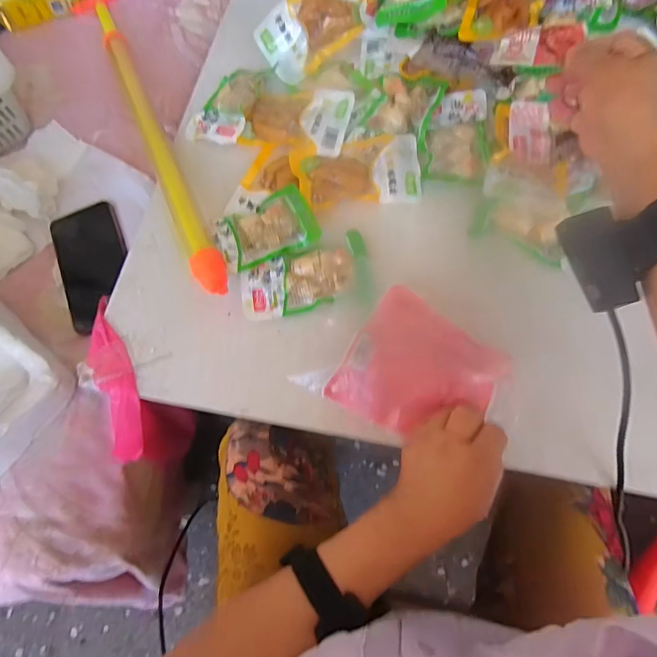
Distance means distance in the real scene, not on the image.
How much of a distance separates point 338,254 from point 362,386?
0.435 feet

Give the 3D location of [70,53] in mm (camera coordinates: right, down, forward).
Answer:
(-370, -395, 625)

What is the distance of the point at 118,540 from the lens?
0.443 meters

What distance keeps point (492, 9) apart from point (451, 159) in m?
0.174

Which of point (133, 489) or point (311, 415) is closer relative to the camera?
point (311, 415)

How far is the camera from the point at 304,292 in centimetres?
42.8

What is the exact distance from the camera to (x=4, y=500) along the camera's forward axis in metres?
0.423

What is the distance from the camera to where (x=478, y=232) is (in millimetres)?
442

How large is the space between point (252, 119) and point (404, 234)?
0.760 ft

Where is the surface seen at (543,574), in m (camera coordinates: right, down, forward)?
(0.211, 0.242, 0.435)

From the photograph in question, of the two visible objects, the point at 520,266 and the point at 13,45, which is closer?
the point at 520,266

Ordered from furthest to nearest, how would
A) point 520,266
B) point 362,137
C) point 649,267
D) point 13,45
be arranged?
1. point 13,45
2. point 362,137
3. point 520,266
4. point 649,267

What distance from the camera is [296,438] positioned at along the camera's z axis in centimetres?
43.1

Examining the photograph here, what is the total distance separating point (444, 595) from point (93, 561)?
57.3 centimetres

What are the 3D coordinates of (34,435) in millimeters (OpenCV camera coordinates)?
(-295, 107, 440)

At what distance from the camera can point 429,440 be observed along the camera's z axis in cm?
34.6

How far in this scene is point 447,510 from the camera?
1.065 feet

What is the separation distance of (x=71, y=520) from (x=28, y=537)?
3.5cm

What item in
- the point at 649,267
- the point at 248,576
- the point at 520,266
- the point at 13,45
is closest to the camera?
the point at 649,267

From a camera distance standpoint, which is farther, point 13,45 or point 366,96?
point 13,45

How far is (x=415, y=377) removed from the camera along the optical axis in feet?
1.249

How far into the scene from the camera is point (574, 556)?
0.428 m

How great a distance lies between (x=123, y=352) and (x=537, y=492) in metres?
0.447
